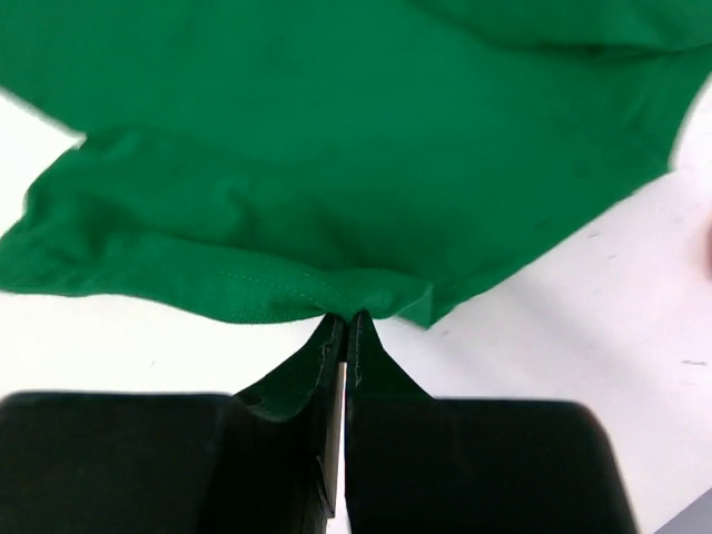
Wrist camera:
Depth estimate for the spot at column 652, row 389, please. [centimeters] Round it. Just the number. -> 30
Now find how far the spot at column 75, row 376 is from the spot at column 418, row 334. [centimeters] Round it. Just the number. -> 19
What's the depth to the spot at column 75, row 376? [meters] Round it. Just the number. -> 0.23
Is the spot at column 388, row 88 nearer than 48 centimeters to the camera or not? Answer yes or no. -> yes
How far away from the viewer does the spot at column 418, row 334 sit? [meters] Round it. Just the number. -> 0.25
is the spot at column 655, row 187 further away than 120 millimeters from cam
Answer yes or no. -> yes
